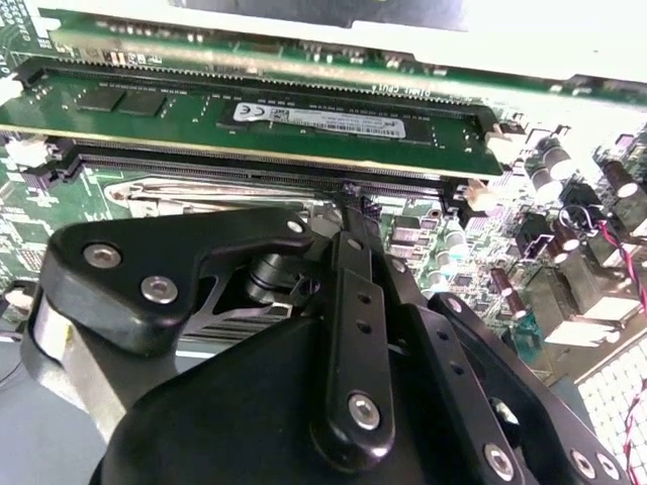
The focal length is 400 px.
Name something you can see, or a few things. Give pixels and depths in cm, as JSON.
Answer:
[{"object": "memory stick", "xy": [304, 116], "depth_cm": 11.3}]

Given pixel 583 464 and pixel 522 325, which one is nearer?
pixel 583 464

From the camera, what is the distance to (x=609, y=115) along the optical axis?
0.126 metres

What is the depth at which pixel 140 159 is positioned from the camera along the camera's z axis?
0.459 ft

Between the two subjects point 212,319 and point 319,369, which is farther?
point 212,319

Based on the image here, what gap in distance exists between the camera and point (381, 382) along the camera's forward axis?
69 mm

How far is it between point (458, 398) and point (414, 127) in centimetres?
7.5

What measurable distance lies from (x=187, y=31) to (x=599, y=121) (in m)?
0.130

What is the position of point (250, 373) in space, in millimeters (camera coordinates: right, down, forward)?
(-12, 23, 68)

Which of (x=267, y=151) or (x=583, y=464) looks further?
(x=267, y=151)

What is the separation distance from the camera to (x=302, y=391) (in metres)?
0.070

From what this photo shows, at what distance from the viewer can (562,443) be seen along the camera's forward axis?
79 mm

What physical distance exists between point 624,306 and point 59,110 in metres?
0.203

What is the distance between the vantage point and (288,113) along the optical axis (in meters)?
0.113

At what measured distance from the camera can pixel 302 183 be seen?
14.7 centimetres

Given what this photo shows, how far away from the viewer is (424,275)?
0.189m

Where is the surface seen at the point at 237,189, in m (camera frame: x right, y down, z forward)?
(-0.032, -0.019, 0.152)
